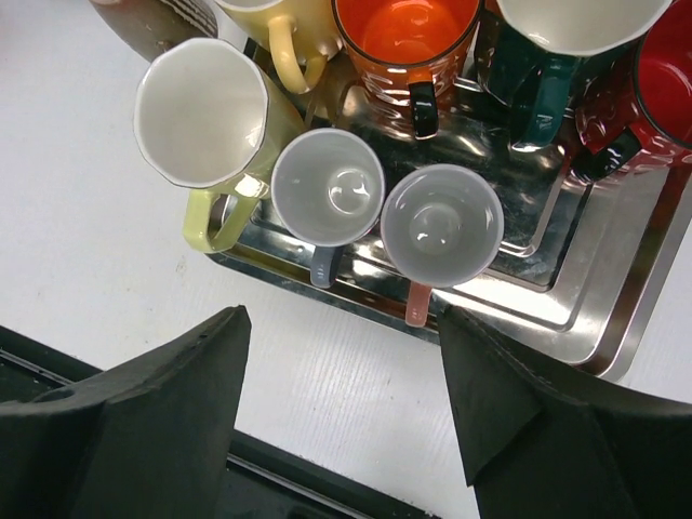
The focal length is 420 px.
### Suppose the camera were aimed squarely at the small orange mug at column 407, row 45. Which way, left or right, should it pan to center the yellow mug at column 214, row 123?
Left.

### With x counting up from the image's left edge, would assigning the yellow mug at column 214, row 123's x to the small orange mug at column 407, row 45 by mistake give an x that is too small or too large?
Too small.

